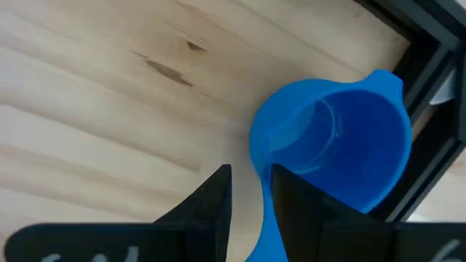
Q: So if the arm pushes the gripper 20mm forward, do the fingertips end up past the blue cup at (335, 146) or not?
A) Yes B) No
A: B
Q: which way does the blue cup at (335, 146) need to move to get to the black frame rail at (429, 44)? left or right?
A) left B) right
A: B
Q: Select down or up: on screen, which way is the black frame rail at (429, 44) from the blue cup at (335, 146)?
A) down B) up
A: B
